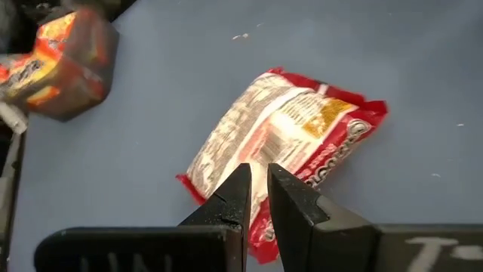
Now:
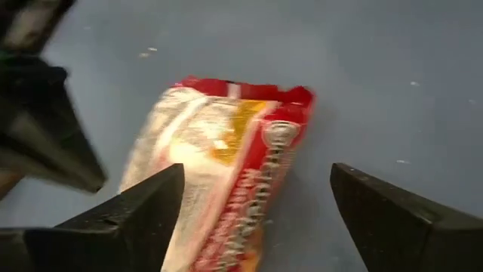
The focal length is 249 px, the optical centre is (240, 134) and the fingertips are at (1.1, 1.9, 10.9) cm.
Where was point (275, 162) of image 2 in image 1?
[347, 146]
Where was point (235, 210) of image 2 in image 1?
[312, 169]
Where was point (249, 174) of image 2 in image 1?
[331, 147]
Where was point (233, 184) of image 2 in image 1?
[318, 153]
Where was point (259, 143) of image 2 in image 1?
[342, 130]
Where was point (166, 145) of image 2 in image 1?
[271, 112]
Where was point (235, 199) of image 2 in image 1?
[315, 162]
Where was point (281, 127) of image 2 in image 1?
[360, 124]
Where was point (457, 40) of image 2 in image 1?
out of view
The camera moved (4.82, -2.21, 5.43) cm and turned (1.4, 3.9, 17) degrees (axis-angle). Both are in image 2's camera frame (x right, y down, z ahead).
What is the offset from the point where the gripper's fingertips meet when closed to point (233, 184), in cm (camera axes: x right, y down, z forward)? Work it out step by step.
Match in image 1: (318, 153)
Lens distortion: small
Corrected for the turn = (318, 153) rotated by (-1.4, -3.9, -17) degrees = (303, 138)
Disparity in x = 303 - 233 = 70 px
Pixels from centre = 303 - 240 = 63 px
Depth = (focal length * move right - pixels from centre * move ahead) / disparity = (249 * 4.82 - 63 * 5.43) / 70 = (1200.18 - 342.09) / 70 = 858.09 / 70 = 12.3 cm
Right of the camera = (x - centre x) * depth / focal length = (233 - 240) * 12.3 / 249 = -0.3 cm
Down from the camera = (y - centre y) * depth / focal length = (184 - 134) * 12.3 / 249 = 2.5 cm
From the fingertips = (right, down, depth) - fingertips = (-0.3, 2.5, 12.3) - (1.1, 1.9, 10.9) = (-1.4, 0.6, 1.4) cm
Between the fingers? maybe
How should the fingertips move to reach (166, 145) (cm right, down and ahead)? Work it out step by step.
Match in image 1: (271, 112)
Lens distortion: small
Corrected for the turn = (271, 112) rotated by (-1.4, -3.9, -17) degrees = (247, 113)
Disparity in x = 247 - 166 = 81 px
Pixels from centre = 247 - 240 = 7 px
Depth = (focal length * move right - pixels from centre * move ahead) / disparity = (249 * 4.82 - 7 * 5.43) / 81 = (1200.18 - 38.01) / 81 = 1162.17 / 81 = 14.3 cm
Right of the camera = (x - centre x) * depth / focal length = (166 - 240) * 14.3 / 249 = -4.2 cm
Down from the camera = (y - centre y) * depth / focal length = (145 - 134) * 14.3 / 249 = 0.6 cm
From the fingertips = (right, down, depth) - fingertips = (-4.2, 0.6, 14.3) - (1.1, 1.9, 10.9) = (-5.3, -1.3, 3.4) cm
Between the fingers? no
